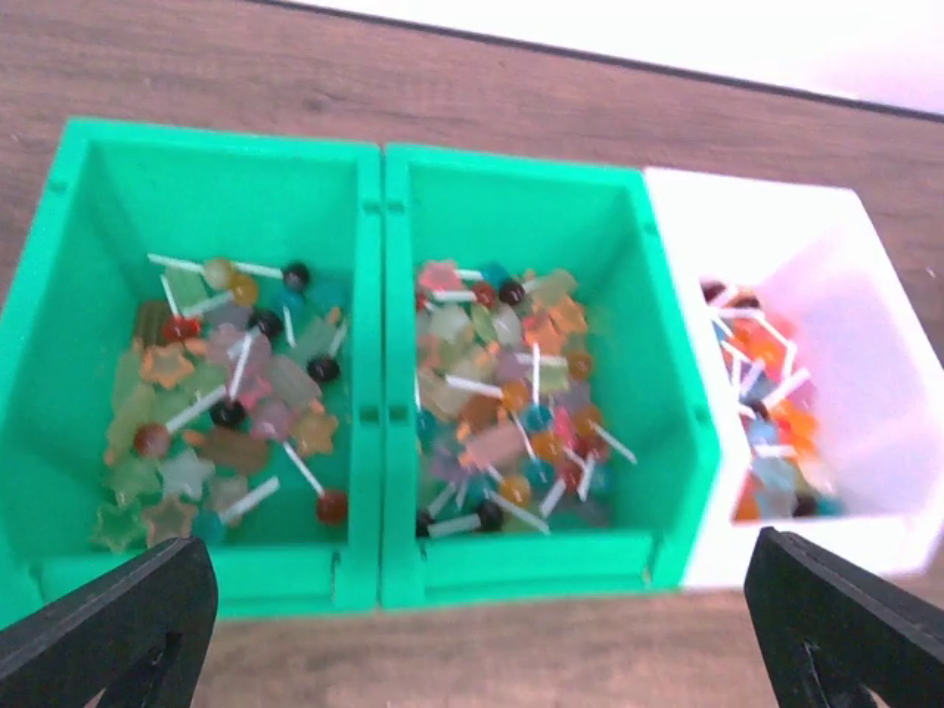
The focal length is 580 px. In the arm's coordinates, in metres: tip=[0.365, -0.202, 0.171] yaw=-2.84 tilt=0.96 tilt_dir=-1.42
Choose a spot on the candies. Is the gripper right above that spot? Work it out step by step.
Candies: at (494, 398)
Spot straight below the gripper: (398, 635)
Offset right in the picture: about 0.038 m
Offset up in the picture: about 0.100 m
Picture right, in the arm's axes = (cos(yaw), sin(yaw)) = (cos(-2.84), sin(-2.84)) = (-0.955, -0.297)
Picture up, in the arm's axes = (-sin(yaw), cos(yaw)) = (0.297, -0.955)
Move = offset right * picture right + offset up * picture up = 0.038 * (-0.955, -0.297) + 0.100 * (0.297, -0.955) = (-0.007, -0.107) m
Target = tip + move = (0.365, -0.202) + (-0.007, -0.107) = (0.358, -0.309) m
Length of the move = sqrt((-0.007)^2 + (-0.107)^2) = 0.107 m
Lined up (within 0.02 m)? 0.107 >= 0.02, so no
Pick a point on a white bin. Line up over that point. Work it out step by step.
White bin: at (885, 325)
Spot straight below the gripper: (398, 635)
Offset right in the picture: about 0.213 m
Offset up in the picture: about 0.127 m
Picture right, in the arm's axes = (cos(yaw), sin(yaw)) = (cos(-2.84), sin(-2.84)) = (-0.955, -0.297)
Picture up, in the arm's axes = (-sin(yaw), cos(yaw)) = (0.297, -0.955)
Move = offset right * picture right + offset up * picture up = 0.213 * (-0.955, -0.297) + 0.127 * (0.297, -0.955) = (-0.166, -0.185) m
Target = tip + move = (0.365, -0.202) + (-0.166, -0.185) = (0.199, -0.387) m
Length of the move = sqrt((-0.166)^2 + (-0.185)^2) = 0.249 m
Lined up already (within 0.02 m)? 0.249 >= 0.02, so no
